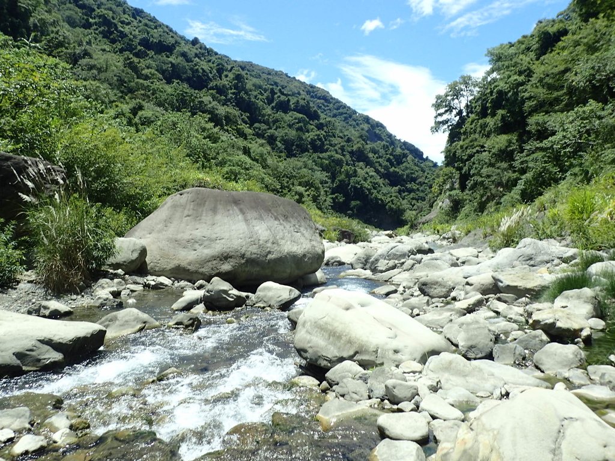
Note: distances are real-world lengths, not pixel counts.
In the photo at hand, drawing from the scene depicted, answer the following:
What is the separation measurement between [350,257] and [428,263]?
463 cm

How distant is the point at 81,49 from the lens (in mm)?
38344

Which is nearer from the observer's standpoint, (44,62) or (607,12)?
(44,62)

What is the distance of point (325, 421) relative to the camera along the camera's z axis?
3.18 m

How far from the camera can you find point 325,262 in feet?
47.3

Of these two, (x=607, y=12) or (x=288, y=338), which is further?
(x=607, y=12)

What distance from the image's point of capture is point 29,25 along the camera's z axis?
33125 mm

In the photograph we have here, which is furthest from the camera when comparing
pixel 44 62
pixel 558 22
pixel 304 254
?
pixel 558 22

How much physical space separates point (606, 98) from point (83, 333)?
21.6 metres

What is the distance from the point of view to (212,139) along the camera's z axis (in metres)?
33.4

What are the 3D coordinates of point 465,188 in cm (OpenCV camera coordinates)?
(1339, -353, 3344)

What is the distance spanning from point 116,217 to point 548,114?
21384 mm

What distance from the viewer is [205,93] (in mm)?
51594

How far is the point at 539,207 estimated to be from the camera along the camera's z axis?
44.9 feet

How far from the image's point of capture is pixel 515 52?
31.0 meters

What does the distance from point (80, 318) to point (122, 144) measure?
27.8ft

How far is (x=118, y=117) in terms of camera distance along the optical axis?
2798cm

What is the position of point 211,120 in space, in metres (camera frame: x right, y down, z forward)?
(-10.70, -12.23, 43.84)

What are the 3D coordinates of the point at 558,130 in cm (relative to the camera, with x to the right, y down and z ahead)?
(1028, -409, 1616)

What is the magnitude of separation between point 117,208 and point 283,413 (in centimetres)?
982

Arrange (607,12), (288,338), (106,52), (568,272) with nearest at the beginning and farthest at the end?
(288,338), (568,272), (607,12), (106,52)

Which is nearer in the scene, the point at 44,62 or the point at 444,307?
the point at 444,307

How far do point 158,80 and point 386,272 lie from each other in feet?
151
